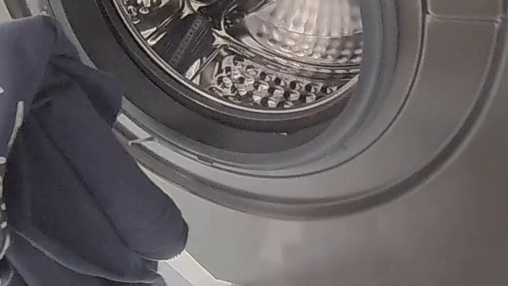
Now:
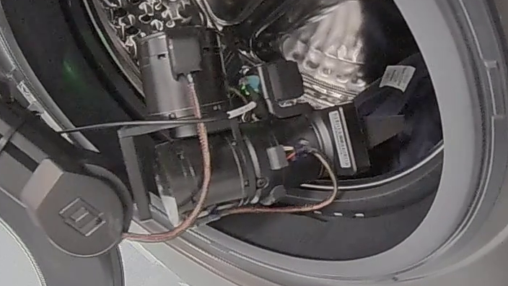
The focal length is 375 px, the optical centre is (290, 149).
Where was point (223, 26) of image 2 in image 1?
[199, 7]
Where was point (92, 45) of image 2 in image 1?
[103, 1]
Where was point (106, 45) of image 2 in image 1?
[113, 3]
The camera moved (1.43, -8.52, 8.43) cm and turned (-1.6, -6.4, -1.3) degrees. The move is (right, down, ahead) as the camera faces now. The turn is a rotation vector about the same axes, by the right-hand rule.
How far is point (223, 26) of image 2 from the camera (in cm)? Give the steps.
Match in image 1: (199, 7)
Lens distortion: too large to triangulate
Estimated depth ≈ 53.8 cm
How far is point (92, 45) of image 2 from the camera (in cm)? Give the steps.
Match in image 1: (103, 1)
Lens distortion: too large to triangulate
Estimated depth ≈ 29.4 cm
